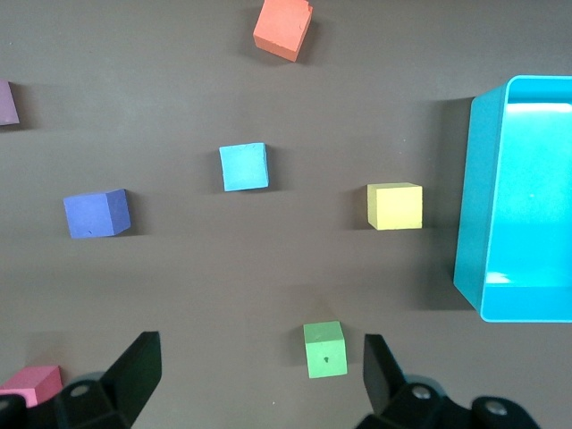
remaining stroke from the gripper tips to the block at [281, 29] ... 313 mm
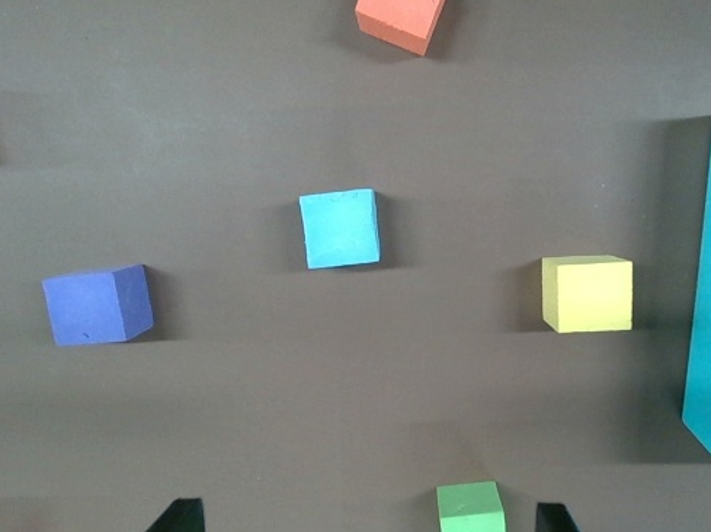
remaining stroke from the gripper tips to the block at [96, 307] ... 321 mm
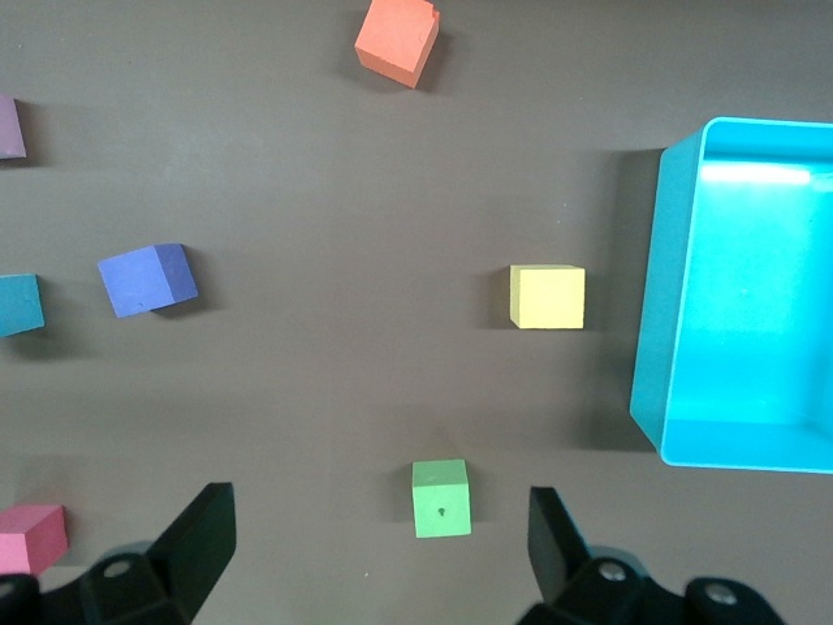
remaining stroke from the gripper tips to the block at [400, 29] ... 335 mm
